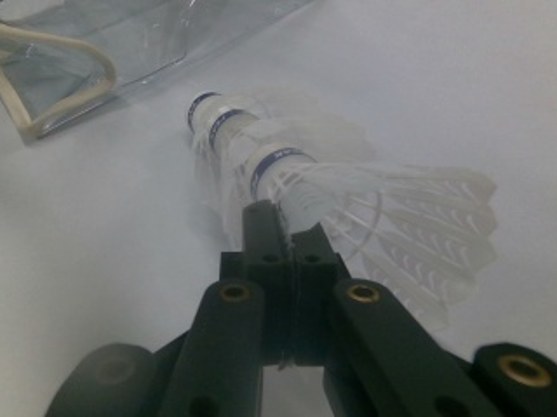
* **the point at (x=357, y=242) distance from viewpoint:** 135 mm
* **sensor-to-point at (x=286, y=317) distance:** 80 mm
* **closer to camera (the point at (x=434, y=211) vs the point at (x=524, y=99)):** The point at (x=434, y=211)
* **the point at (x=326, y=21) z distance from camera:** 270 mm
